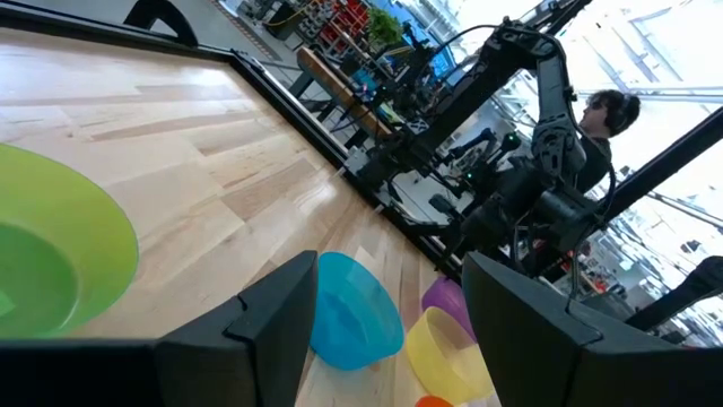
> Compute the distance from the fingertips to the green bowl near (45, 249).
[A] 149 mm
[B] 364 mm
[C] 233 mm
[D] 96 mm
C
